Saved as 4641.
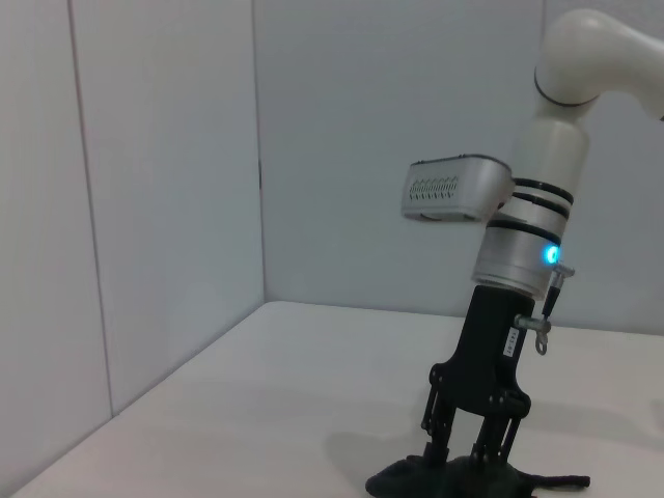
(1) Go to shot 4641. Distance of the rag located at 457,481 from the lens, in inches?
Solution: 18.5
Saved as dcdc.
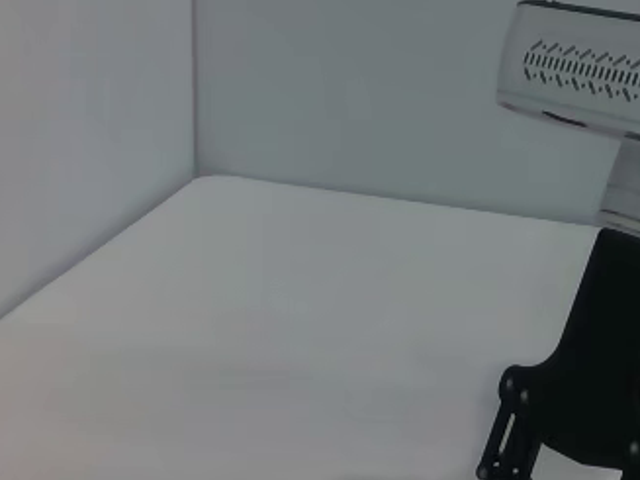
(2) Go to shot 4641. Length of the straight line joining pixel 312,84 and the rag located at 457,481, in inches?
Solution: 23.1
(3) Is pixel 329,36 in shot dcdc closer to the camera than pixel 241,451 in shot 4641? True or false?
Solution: False
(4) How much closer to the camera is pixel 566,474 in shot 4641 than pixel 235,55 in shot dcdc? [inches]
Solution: 16.0
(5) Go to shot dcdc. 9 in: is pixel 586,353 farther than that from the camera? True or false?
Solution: True
